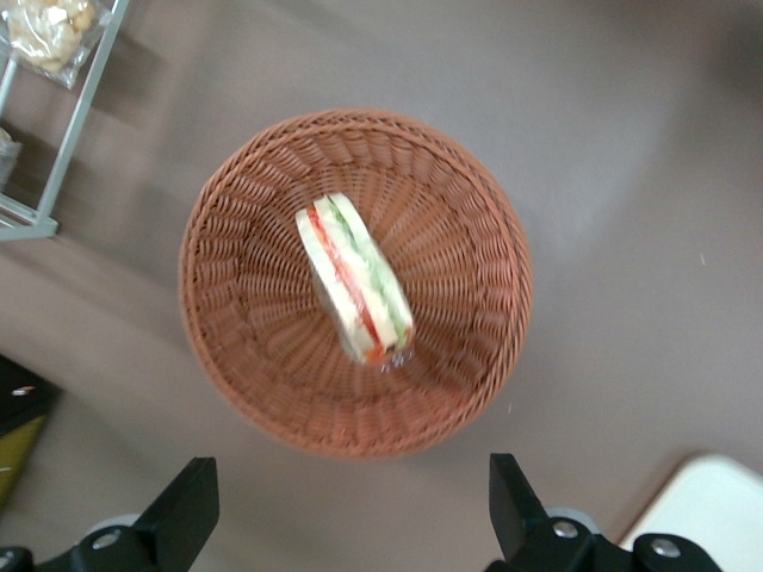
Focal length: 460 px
Prompt: How much more must the gripper move forward for its fingers to be level with the reddish-brown wicker basket at (x=239, y=311)?
A. 46.8 centimetres
B. 79.9 centimetres
C. 27.4 centimetres
Response: C

Prompt: fingertips to the sandwich at (x=354, y=281), forward component along the approach axis only?
A. 37.6 centimetres
B. 17.9 centimetres
Response: B

Prompt: L/R offset to the reddish-brown wicker basket at (x=239, y=311) from the tips?
A. right: 12.4 centimetres
B. left: 12.4 centimetres
Response: B

